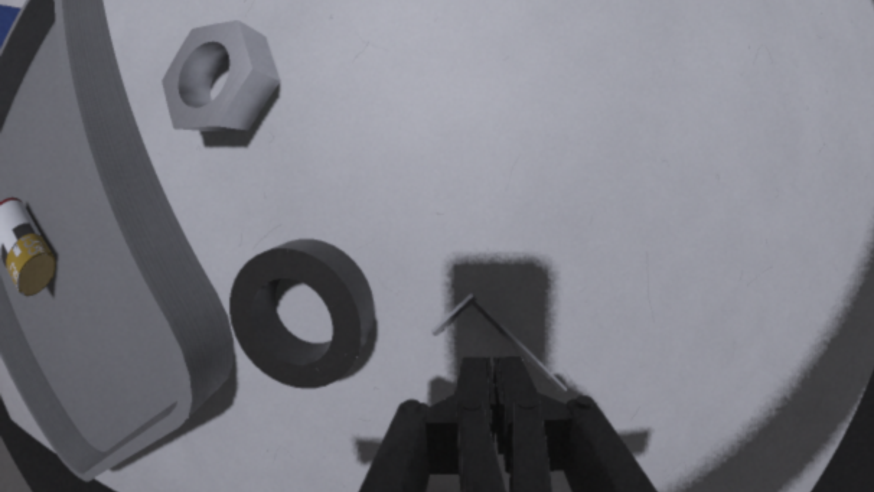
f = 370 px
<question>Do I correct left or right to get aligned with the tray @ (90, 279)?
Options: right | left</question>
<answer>left</answer>
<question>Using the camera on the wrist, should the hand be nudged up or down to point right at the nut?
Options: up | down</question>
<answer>up</answer>
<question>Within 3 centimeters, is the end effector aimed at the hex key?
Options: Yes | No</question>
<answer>Yes</answer>
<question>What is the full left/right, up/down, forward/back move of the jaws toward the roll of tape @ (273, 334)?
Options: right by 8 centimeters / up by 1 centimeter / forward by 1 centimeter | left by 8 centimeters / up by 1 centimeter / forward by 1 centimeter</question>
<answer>left by 8 centimeters / up by 1 centimeter / forward by 1 centimeter</answer>
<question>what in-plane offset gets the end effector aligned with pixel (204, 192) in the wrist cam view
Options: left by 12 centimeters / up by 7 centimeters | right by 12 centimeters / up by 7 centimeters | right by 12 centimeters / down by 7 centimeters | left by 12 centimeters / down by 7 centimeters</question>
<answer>left by 12 centimeters / up by 7 centimeters</answer>
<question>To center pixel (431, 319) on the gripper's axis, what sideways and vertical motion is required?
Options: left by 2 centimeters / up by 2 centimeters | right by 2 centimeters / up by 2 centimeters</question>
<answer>left by 2 centimeters / up by 2 centimeters</answer>
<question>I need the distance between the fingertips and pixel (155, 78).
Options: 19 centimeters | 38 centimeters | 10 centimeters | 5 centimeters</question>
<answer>19 centimeters</answer>
